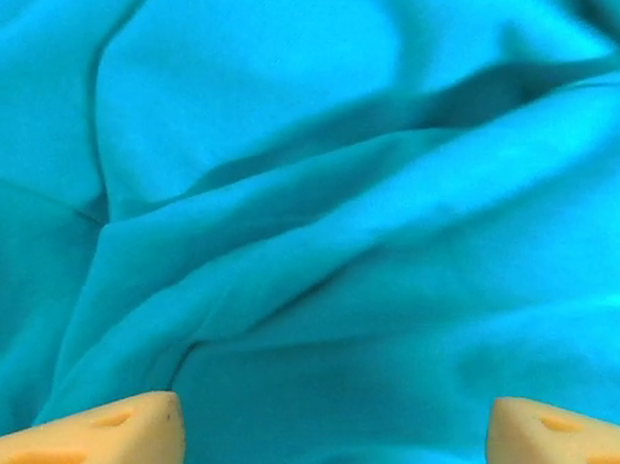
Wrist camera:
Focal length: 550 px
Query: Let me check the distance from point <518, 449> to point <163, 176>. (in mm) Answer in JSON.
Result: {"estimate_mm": 86}
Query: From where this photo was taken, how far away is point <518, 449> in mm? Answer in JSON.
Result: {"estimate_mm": 80}
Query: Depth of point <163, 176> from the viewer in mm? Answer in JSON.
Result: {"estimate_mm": 118}
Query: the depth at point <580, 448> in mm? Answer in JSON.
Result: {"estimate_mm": 71}
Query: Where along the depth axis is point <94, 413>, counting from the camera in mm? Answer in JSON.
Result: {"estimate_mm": 84}
